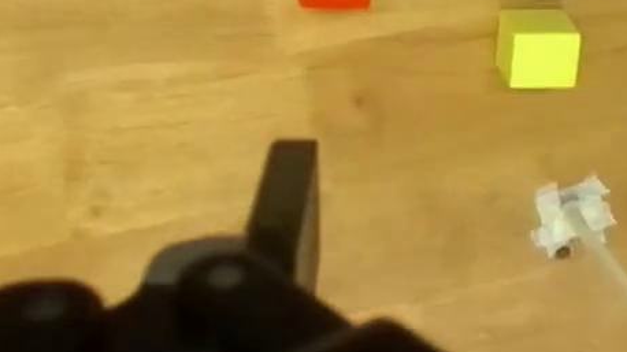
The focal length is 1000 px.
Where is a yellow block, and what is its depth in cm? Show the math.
Position in the image: (540, 36)
Endpoints: (497, 49), (579, 49)
Size in pixels = 579 - 497 = 82 px
Physical size ~ 4.0 cm
Distance = focal length * physical size / size in pixels = 1000 * 4.0 / 82 = 48.8 cm
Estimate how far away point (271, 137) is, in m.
0.508
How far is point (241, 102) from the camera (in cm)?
49.9
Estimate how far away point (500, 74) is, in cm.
52.2
